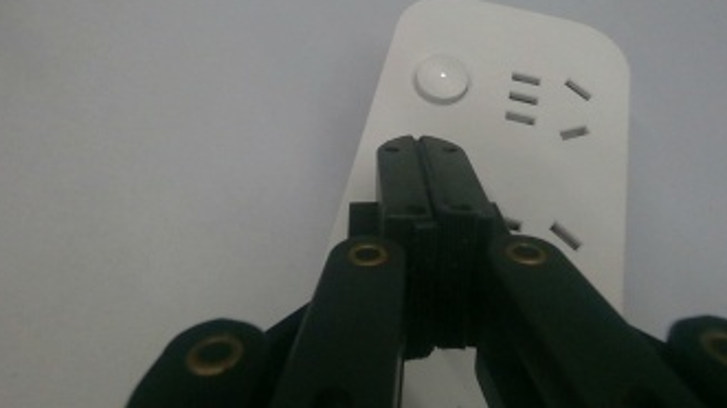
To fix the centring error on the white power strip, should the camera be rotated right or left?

Right

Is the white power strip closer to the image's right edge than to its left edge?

Yes

